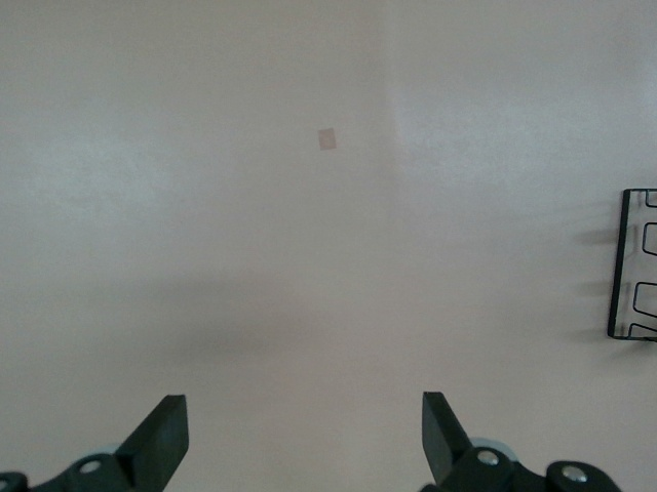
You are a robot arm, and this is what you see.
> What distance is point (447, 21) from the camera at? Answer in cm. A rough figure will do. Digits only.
56
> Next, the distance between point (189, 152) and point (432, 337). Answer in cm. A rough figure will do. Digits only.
46
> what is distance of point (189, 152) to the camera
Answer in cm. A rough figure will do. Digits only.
59
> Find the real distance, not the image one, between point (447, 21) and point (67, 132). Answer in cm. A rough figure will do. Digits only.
58
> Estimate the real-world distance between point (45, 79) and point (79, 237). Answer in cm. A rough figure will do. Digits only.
24
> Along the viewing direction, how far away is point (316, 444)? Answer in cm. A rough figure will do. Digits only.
64
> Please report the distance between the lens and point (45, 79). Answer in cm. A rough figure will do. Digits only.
58
